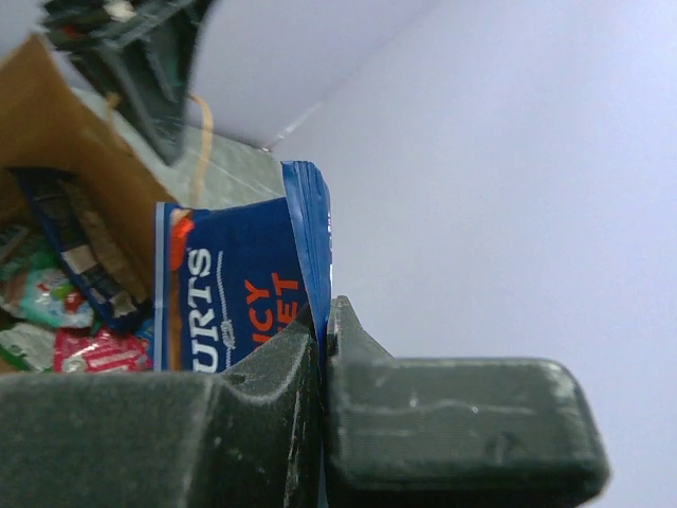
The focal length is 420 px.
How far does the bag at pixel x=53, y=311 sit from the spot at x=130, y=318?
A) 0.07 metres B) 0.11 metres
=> A
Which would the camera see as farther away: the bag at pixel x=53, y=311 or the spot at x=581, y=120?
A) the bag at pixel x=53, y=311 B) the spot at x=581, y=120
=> B
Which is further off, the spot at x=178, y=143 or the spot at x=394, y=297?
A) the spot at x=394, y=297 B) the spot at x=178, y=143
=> A
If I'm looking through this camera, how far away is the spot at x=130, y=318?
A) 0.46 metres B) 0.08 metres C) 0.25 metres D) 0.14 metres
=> A
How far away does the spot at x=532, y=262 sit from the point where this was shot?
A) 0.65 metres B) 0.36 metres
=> A
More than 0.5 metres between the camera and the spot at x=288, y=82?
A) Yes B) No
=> A
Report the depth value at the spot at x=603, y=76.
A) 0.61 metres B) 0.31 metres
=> A
